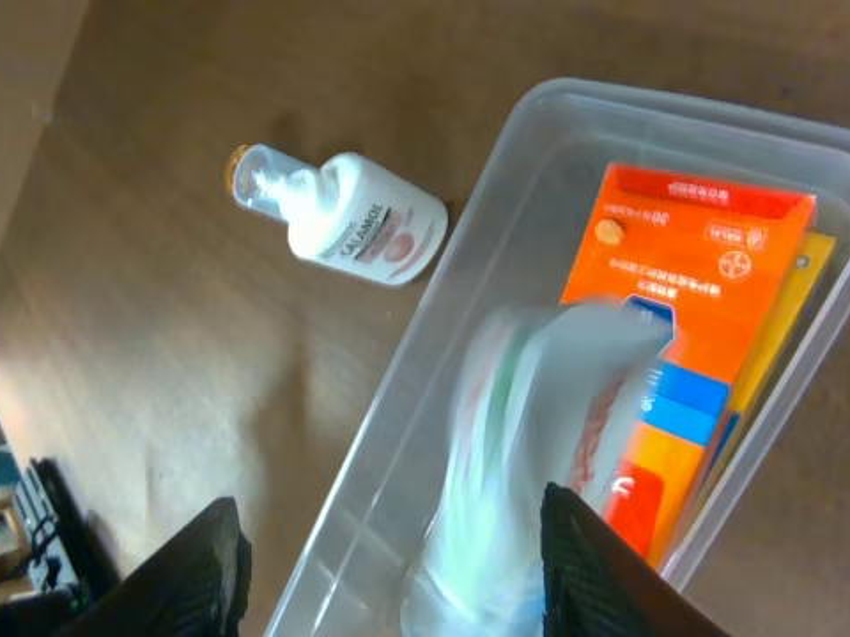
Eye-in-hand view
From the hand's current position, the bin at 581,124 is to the right.
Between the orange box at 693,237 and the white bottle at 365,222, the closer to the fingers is the orange box.
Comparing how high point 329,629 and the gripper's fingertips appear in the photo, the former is lower.
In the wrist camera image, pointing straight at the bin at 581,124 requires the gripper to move up.
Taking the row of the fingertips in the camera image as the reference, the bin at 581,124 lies above it.
